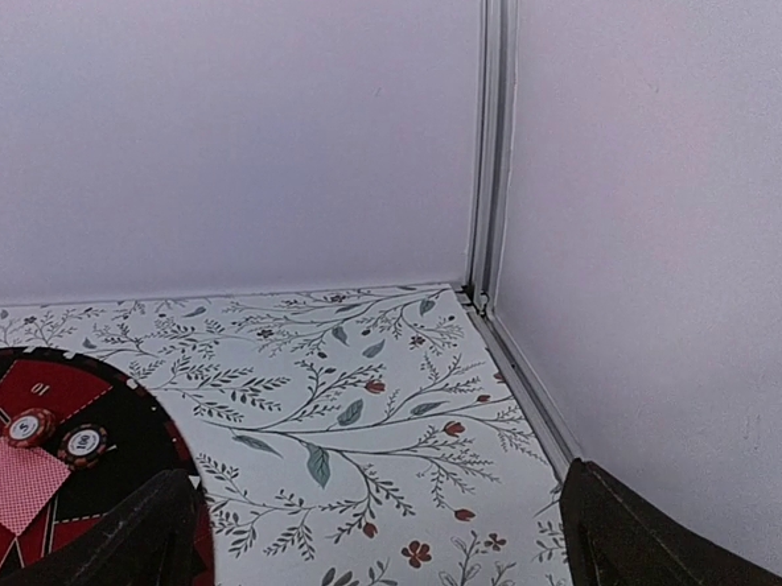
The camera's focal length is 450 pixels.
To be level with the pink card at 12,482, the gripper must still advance 7.7 centimeters.
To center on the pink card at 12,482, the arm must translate left.
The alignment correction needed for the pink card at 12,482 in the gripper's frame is 25.5 centimeters left and 14.5 centimeters down.
